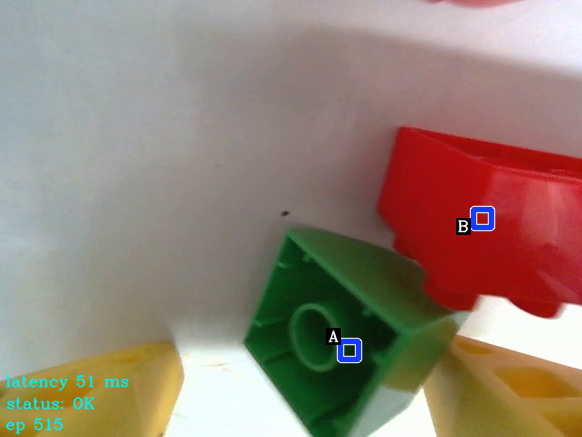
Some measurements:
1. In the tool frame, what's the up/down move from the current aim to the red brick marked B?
I'd say 51 mm up.
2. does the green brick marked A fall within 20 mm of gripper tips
No
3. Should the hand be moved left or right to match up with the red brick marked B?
Pretty sure it's right.
